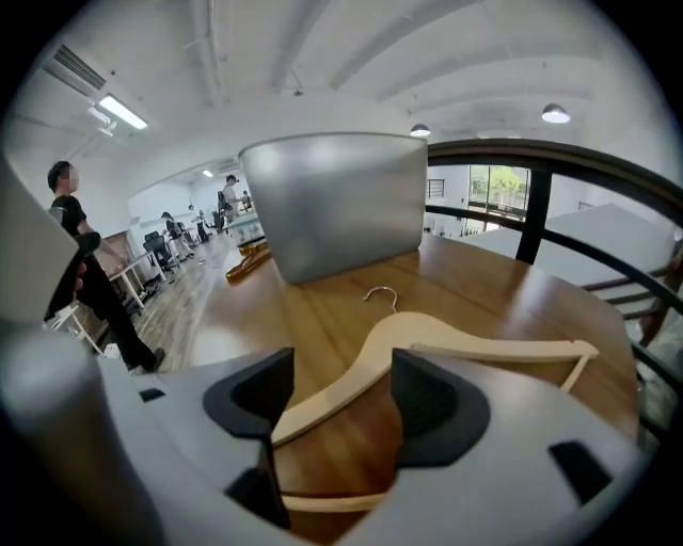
Q1. Depth estimate for pixel (349,382), please. No need to be exact.
A1. 124 millimeters

Q2. Which is closest to the camera between pixel (210,273) and pixel (263,327)?
A2. pixel (263,327)

Q3. Between pixel (267,219) and pixel (411,204), which is nearer the lens?
A3. pixel (267,219)

Q4. Is pixel (235,333) out past 100 millimeters from the camera? Reply YES or NO.
A4. YES

Q5. Could you estimate how far pixel (279,249) is from the camera? No need to be exact.
A5. 248 millimeters

Q6. Between pixel (349,382) and pixel (235,333), how far is it? No need to be exact.
A6. 180 millimeters

